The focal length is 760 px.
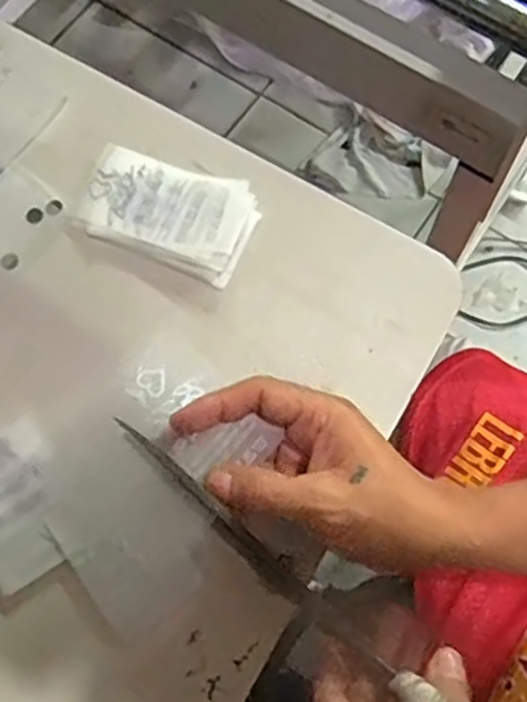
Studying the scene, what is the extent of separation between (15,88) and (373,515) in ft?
1.187

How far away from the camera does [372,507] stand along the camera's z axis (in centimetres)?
36.1

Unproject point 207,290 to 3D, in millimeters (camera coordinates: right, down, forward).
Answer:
(-35, -38, 470)

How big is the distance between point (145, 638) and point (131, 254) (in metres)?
0.224

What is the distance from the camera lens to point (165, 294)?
472 millimetres

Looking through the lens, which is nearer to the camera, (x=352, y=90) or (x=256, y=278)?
(x=256, y=278)

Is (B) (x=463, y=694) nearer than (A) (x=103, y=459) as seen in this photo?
Yes

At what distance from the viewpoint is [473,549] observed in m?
0.364

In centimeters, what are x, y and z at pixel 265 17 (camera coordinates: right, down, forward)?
(0.2, -27.7, 62.0)

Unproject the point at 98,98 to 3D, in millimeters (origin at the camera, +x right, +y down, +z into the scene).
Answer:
(-112, -172, 514)

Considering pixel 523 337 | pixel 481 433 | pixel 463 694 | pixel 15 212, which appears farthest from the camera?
pixel 523 337

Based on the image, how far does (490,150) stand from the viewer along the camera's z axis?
0.589m

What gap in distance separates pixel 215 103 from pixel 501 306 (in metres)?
0.627

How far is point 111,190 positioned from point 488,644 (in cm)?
37.4

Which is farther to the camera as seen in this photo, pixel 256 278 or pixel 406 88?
pixel 406 88

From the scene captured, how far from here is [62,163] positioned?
501mm

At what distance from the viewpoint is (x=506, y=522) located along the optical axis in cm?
36.8

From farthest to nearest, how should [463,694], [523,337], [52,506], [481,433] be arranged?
[523,337], [481,433], [52,506], [463,694]

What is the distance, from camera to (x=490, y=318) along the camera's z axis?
1.255 metres

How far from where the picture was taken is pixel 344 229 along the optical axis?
0.479 m

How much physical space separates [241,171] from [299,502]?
0.230 metres

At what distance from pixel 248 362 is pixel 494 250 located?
929 mm

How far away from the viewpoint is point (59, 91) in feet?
1.690
